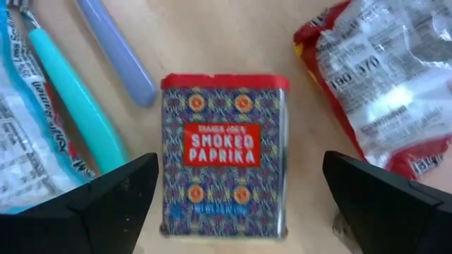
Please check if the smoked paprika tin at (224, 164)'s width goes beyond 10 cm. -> No.
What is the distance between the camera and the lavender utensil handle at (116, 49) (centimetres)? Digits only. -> 15.4
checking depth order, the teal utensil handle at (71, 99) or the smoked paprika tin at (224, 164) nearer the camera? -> smoked paprika tin
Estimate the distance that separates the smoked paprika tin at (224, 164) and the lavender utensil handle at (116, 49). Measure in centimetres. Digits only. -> 10.9
